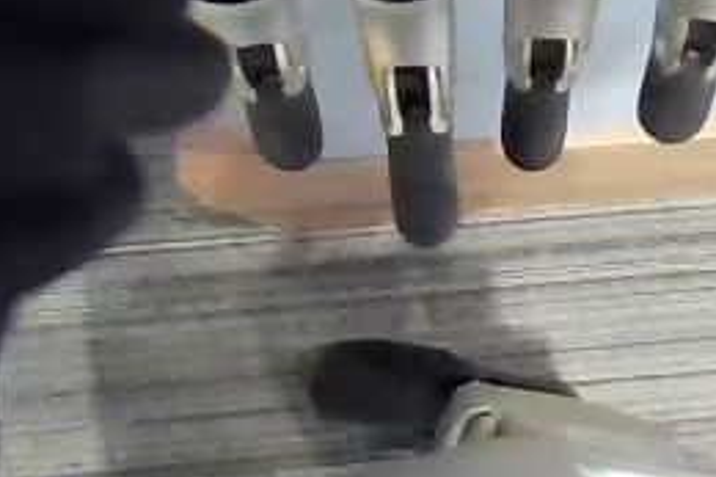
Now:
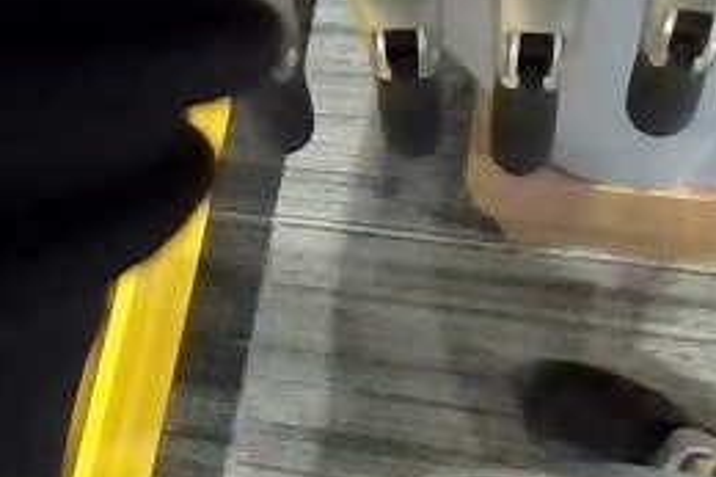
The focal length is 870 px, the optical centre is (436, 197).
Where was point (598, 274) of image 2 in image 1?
[367, 246]
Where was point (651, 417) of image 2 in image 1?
[435, 379]
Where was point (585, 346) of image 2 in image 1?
[365, 320]
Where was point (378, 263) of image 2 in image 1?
[131, 283]
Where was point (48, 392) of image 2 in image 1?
on the gripper
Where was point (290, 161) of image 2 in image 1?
hidden
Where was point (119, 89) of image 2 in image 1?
on the gripper
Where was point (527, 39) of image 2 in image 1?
on the gripper
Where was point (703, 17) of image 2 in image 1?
on the gripper
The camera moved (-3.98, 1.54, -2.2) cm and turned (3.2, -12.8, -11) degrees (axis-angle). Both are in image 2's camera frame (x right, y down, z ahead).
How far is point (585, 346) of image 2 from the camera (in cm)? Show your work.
In image 1: (365, 320)
Lens distortion: small
With the camera's turn undone = (365, 320) rotated by (-3.2, 12.8, 11) degrees = (532, 373)
Shift in x = 532 − 585 = -53 px
Pixels from centre = 532 − 436 = 96 px
Depth = (focal length × move right − pixels from centre × move ahead) ÷ shift = (870 × (-3.98) − 96 × (-2.2)) ÷ (-53) = (-3462.6 − (-211.2)) ÷ (-53) = -3251.4 ÷ (-53) = 61.3 cm
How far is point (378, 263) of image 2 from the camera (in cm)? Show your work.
In image 1: (131, 283)
Lens distortion: small
With the camera's turn undone = (131, 283) rotated by (-3.2, 12.8, 11) degrees = (320, 287)
Shift in x = 320 − 378 = -58 px
Pixels from centre = 320 − 436 = -116 px
Depth = (focal length × move right − pixels from centre × move ahead) ÷ shift = (870 × (-3.98) − (-116) × (-2.2)) ÷ (-58) = (-3462.6 − 255.2) ÷ (-58) = -3717.8 ÷ (-58) = 64.1 cm
